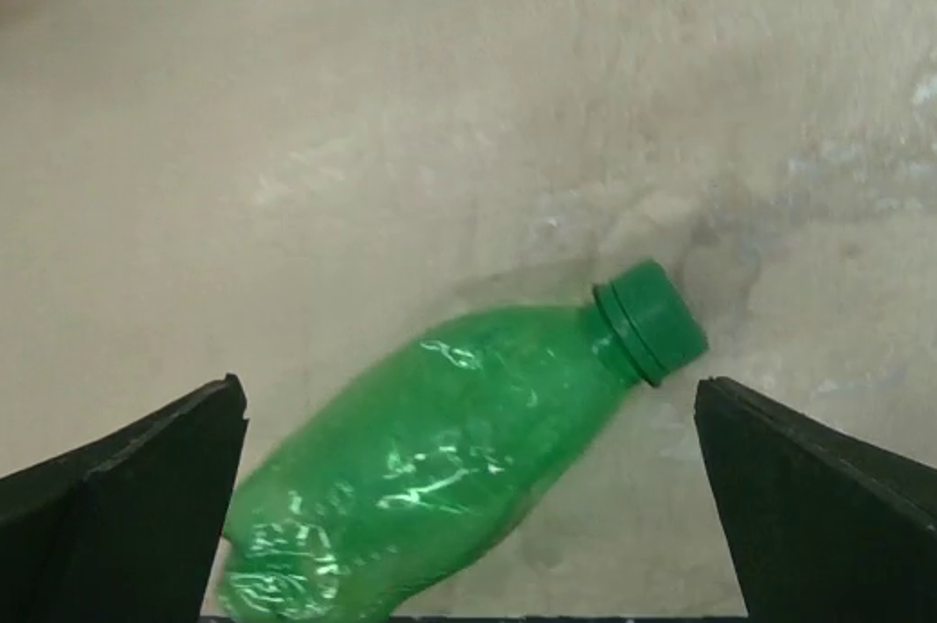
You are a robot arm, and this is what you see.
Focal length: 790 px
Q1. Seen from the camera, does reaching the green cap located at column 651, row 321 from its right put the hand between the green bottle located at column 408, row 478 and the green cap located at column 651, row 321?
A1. no

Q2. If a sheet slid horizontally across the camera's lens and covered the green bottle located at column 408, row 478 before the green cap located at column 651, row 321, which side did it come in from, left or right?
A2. left

